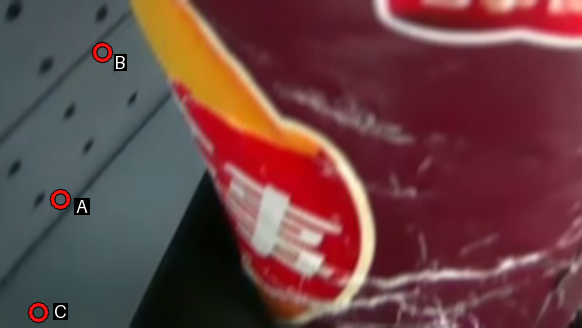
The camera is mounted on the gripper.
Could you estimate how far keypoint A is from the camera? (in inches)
9.9

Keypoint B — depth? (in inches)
9.0

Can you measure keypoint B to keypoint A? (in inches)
2.2

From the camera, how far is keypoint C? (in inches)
9.4

